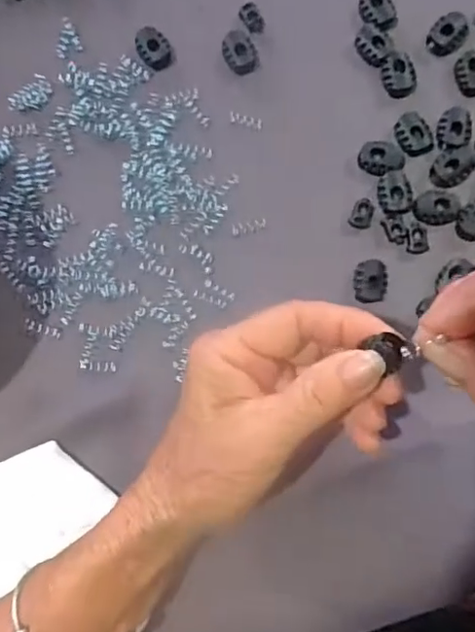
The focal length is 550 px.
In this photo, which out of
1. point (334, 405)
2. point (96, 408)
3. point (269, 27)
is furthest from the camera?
point (269, 27)

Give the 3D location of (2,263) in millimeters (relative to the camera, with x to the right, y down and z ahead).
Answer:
(-129, -29, 302)

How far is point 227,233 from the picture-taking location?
30.1 cm

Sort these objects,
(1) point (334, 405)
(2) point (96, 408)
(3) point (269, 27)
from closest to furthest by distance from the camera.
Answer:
(1) point (334, 405) < (2) point (96, 408) < (3) point (269, 27)

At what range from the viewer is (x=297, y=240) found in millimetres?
303

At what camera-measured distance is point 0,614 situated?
0.788 ft

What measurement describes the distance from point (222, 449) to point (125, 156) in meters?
0.176

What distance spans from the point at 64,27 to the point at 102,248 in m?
0.132

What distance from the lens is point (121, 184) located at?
30.3 cm

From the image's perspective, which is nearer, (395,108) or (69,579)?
(69,579)

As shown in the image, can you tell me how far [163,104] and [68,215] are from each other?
0.267 ft

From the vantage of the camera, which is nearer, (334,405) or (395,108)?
(334,405)

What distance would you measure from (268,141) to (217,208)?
0.048m

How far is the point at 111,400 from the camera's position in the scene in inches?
11.34

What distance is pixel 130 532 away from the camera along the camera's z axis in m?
0.230

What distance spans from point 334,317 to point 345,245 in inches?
3.47

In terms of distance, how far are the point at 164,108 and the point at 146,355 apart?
138 mm

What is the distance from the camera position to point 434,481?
279mm

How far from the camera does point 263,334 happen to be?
0.750ft

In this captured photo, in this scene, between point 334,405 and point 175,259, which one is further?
point 175,259

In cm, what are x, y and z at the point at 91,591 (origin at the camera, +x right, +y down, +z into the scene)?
(-6.2, 11.7, 23.1)

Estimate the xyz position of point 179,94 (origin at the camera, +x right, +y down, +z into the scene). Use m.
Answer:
(-0.032, -0.124, 0.311)

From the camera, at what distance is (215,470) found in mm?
218
